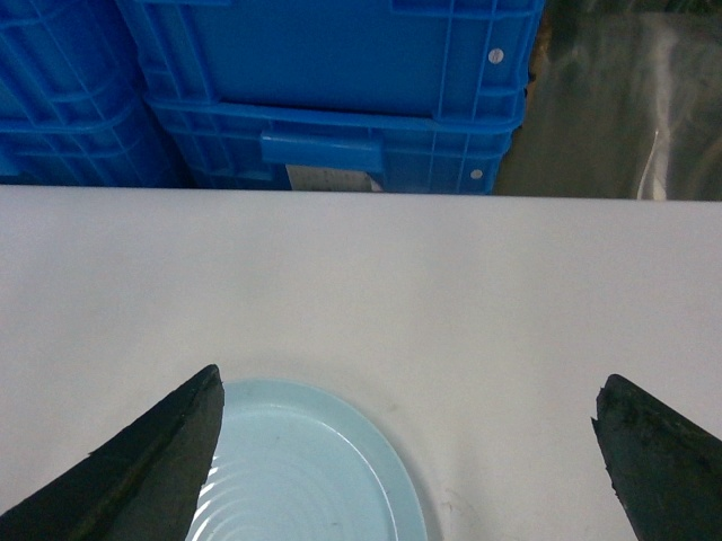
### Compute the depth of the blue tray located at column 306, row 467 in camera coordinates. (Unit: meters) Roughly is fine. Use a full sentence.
In this image, the depth of the blue tray located at column 306, row 467 is roughly 0.25 m.

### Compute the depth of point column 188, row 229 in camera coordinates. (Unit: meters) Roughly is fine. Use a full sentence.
In this image, the depth of point column 188, row 229 is roughly 0.37 m.

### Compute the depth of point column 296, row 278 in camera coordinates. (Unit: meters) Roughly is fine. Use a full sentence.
In this image, the depth of point column 296, row 278 is roughly 0.34 m.

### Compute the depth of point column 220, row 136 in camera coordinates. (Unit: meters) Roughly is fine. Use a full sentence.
In this image, the depth of point column 220, row 136 is roughly 0.40 m.

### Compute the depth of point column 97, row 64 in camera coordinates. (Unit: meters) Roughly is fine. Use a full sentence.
In this image, the depth of point column 97, row 64 is roughly 0.34 m.

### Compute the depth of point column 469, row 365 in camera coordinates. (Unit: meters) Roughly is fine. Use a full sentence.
In this image, the depth of point column 469, row 365 is roughly 0.29 m.

